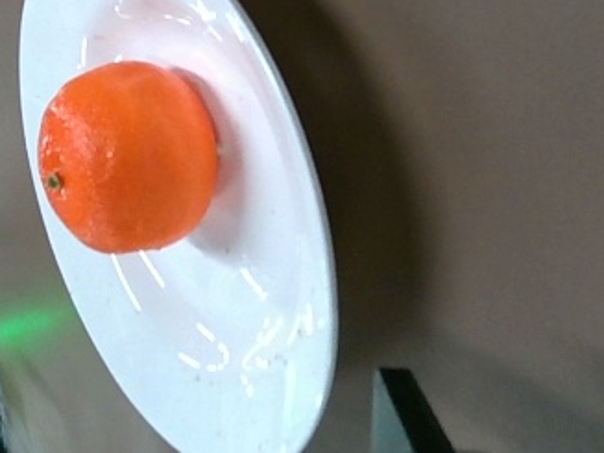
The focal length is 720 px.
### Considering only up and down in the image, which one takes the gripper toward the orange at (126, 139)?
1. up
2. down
1.

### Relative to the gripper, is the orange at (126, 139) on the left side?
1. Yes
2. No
1.

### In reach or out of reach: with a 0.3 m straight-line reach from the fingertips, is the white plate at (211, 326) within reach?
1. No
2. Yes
2.

